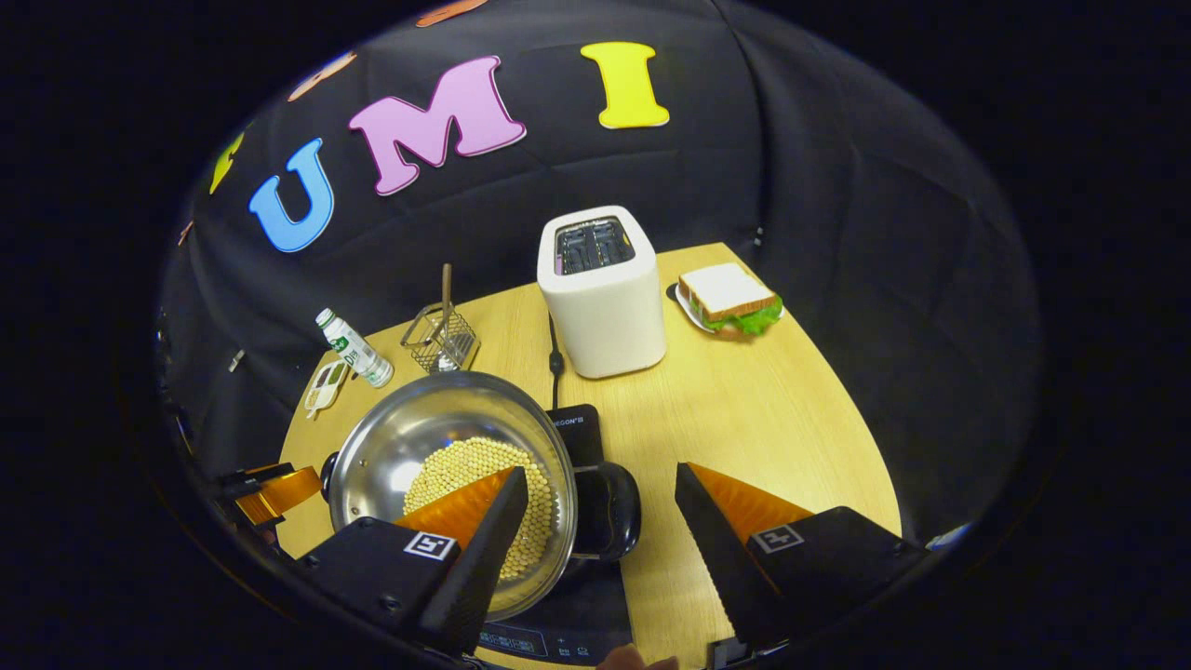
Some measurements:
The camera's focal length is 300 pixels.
[INFO] the white toaster aperture needed: 113 millimetres
[INFO] depth order the white toaster vs the sandwich - farther: the sandwich
